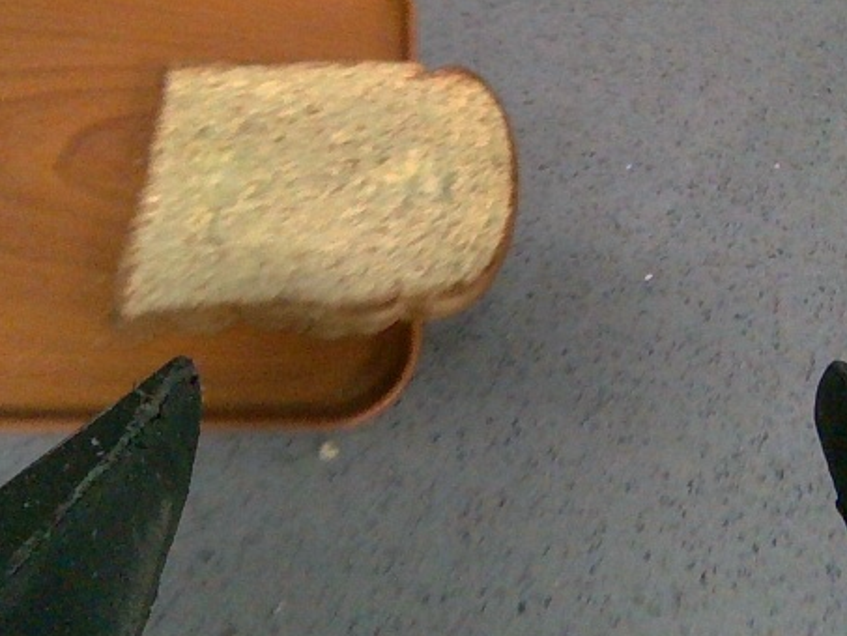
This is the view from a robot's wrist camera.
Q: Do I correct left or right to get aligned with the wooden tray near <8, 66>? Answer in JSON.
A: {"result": "left"}
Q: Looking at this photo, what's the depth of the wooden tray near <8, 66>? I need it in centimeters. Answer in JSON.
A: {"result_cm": 32.5}
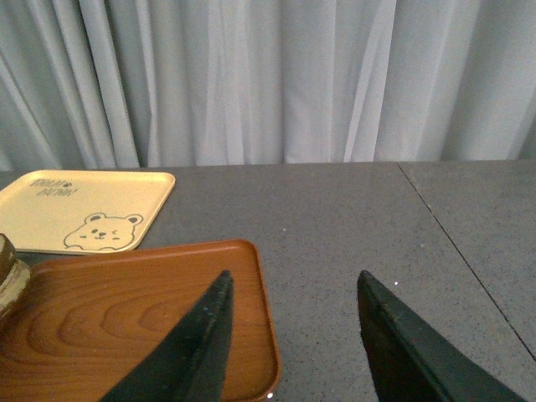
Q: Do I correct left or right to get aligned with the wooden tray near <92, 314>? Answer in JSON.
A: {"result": "left"}
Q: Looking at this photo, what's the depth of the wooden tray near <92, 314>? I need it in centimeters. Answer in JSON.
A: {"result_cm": 38.0}
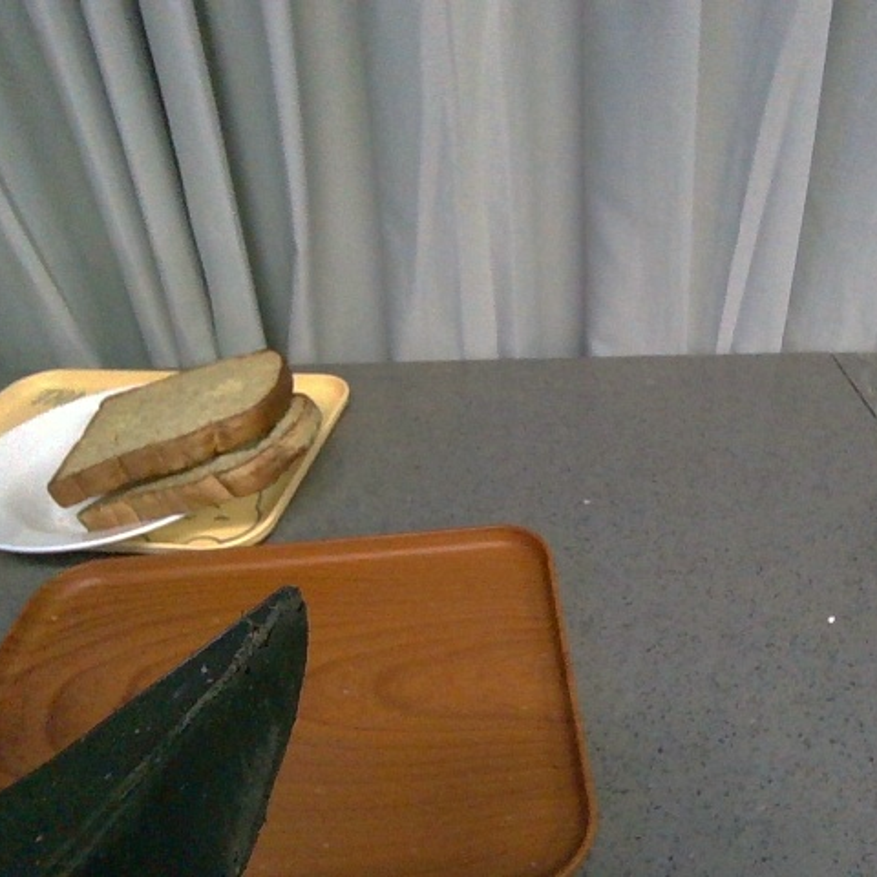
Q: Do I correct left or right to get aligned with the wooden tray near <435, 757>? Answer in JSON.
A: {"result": "left"}
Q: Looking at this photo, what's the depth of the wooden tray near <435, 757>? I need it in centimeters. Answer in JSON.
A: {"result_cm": 34.3}
